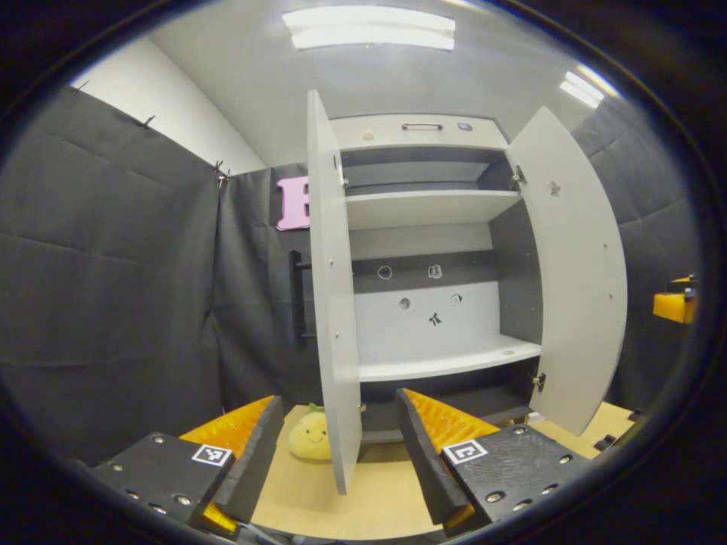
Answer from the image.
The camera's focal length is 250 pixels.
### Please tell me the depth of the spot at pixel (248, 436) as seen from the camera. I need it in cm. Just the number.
7.5

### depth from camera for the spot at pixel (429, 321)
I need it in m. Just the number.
0.362

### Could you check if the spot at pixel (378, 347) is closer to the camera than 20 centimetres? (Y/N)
N.

